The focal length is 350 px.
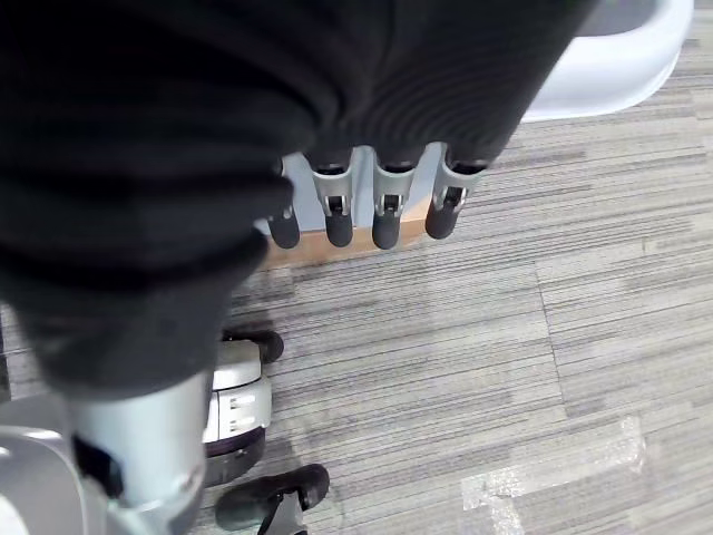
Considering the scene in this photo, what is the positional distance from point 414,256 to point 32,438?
59.4 centimetres

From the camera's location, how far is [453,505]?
0.653 meters

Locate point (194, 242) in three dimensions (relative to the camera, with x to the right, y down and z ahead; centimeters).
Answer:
(-2.4, -0.7, 5.8)

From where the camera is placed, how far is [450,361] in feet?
2.211

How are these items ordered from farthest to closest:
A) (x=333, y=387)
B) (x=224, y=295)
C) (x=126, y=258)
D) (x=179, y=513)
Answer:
(x=333, y=387) → (x=179, y=513) → (x=224, y=295) → (x=126, y=258)

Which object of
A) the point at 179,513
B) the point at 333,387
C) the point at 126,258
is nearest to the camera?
the point at 126,258

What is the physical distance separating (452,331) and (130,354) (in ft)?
2.201

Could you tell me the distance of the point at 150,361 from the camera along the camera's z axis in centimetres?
6.8

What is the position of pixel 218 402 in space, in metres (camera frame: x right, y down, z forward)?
(-0.112, 0.112, 0.335)

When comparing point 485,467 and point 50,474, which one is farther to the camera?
point 485,467

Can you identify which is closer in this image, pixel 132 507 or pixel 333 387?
pixel 132 507

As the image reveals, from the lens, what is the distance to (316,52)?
53mm

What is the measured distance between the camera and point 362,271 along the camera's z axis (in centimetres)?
67.1

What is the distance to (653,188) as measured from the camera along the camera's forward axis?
0.749 m

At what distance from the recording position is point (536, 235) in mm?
713

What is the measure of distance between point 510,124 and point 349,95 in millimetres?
52

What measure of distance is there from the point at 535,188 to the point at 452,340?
1.166 ft

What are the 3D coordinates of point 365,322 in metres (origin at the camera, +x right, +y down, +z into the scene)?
(0.053, 0.072, 0.663)

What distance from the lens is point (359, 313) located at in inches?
26.11

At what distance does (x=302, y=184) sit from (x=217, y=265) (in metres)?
0.127

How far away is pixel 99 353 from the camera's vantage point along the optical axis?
2.47 inches

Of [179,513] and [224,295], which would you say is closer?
[224,295]

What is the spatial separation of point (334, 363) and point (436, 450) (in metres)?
0.248
